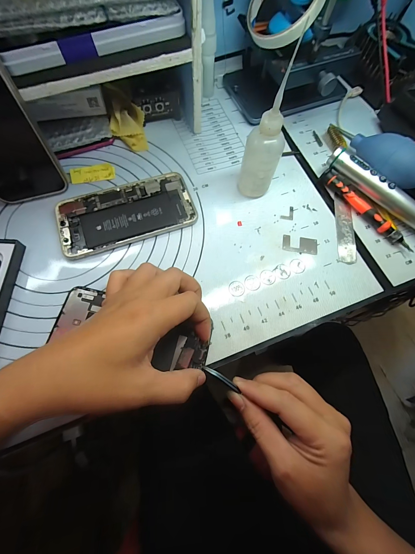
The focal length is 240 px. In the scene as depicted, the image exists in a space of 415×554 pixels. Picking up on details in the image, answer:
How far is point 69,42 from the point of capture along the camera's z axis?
0.684ft

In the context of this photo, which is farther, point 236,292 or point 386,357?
point 386,357

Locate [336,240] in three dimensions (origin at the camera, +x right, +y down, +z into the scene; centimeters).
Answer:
(14.7, -4.1, 27.5)

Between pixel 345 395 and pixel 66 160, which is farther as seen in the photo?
pixel 345 395

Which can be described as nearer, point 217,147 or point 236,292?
point 236,292

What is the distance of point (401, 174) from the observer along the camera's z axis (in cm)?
26.4

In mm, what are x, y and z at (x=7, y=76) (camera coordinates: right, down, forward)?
(-165, -166, 201)

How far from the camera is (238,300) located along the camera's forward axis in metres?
0.248

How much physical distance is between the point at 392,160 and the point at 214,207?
0.655 ft

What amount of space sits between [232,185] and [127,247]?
5.80 inches

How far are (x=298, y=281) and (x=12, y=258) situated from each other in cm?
29.3

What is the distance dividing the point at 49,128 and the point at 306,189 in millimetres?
317

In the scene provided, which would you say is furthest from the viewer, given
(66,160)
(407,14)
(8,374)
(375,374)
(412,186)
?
(375,374)

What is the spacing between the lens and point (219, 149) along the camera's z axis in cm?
31.6

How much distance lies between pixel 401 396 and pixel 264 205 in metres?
1.040

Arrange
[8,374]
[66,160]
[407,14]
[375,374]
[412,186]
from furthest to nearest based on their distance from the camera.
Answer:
[375,374] → [407,14] → [66,160] → [412,186] → [8,374]

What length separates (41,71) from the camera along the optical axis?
0.215 meters

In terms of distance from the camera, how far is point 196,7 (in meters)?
0.210

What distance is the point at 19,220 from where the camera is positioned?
0.269 metres

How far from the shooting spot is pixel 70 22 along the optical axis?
0.651ft

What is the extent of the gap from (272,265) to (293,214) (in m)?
0.073

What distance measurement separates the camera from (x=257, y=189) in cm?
27.4

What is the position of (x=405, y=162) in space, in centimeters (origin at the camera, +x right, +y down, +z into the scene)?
(21.4, -12.4, 26.2)
